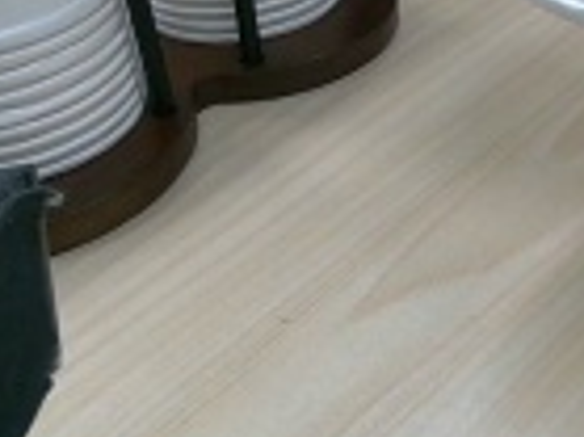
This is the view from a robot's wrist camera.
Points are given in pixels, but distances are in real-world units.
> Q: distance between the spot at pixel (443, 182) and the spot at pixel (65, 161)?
10.6 cm
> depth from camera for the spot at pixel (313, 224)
25.2 cm
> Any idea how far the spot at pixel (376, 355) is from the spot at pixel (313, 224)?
5.1 cm
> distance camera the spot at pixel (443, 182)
26.0 cm
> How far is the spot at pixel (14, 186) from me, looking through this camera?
8.5 cm
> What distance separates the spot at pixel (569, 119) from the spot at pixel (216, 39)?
12.3 cm
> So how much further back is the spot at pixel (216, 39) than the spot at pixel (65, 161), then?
5.2 cm
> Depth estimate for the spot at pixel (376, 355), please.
21.3 cm
